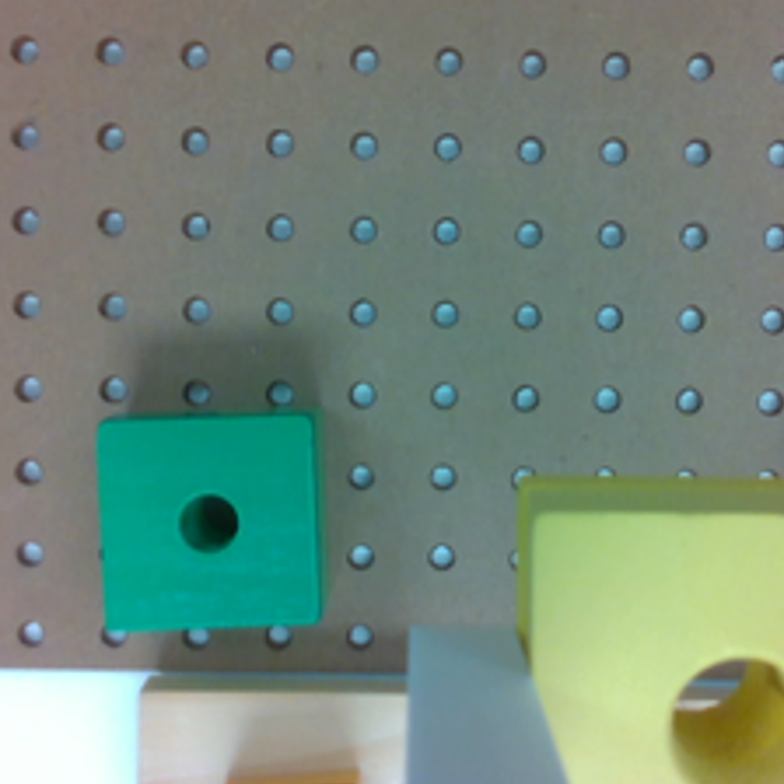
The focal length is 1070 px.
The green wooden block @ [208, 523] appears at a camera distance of 32.2 centimeters.
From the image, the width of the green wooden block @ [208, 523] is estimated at 6.0 centimeters.
